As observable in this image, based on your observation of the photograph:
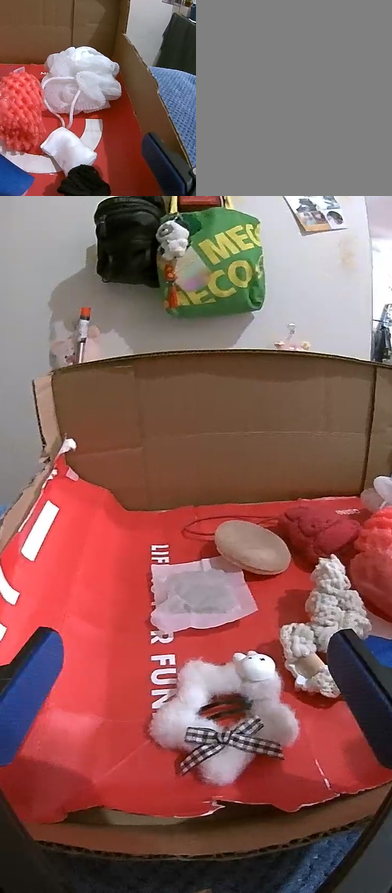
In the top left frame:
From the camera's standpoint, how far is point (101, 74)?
193 mm

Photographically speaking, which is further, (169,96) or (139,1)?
(139,1)

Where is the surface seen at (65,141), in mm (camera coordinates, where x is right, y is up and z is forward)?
(-28, -39, 153)

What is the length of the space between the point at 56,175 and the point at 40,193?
0.023 metres

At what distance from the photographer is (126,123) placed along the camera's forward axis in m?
0.190

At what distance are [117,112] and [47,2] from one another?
182 mm

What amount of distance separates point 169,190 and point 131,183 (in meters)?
0.072

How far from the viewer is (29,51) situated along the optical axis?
270 millimetres

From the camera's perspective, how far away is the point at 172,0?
1026mm

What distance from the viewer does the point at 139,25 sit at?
3.724 feet

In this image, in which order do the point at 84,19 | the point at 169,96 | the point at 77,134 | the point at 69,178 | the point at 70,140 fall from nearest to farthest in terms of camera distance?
the point at 69,178 → the point at 70,140 → the point at 77,134 → the point at 84,19 → the point at 169,96

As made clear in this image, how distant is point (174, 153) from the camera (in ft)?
0.283

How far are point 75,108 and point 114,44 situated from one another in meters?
0.138

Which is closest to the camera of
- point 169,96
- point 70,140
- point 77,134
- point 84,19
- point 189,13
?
point 70,140

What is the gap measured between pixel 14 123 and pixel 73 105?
63mm

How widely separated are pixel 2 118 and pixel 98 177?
3.46 inches

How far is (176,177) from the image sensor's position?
72mm

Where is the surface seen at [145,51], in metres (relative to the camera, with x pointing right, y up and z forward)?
(0.357, 0.334, 1.260)

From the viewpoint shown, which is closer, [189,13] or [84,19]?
[84,19]

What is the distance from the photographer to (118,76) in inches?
9.55

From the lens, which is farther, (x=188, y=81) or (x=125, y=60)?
(x=188, y=81)

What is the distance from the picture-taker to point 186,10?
974 millimetres

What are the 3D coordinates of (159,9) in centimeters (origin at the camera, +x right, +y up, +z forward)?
(44.1, 58.4, 106.4)
